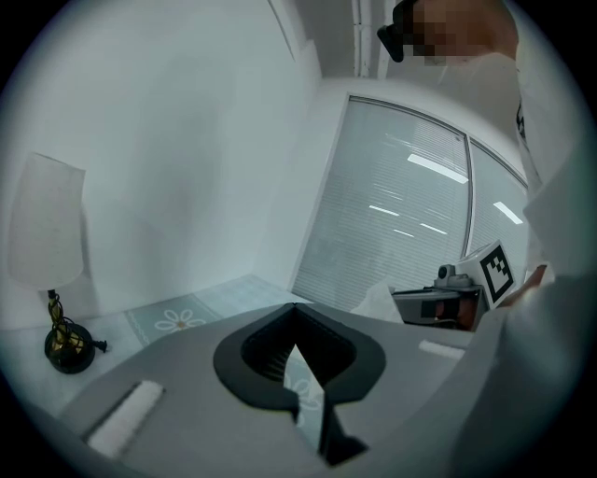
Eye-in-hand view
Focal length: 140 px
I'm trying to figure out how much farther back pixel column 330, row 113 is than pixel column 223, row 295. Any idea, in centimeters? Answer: 31.1
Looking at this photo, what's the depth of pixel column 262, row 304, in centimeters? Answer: 63.3
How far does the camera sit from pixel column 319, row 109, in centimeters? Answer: 90.3
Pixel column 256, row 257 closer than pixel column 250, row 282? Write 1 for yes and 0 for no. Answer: 0
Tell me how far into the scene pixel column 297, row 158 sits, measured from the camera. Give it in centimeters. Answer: 91.5
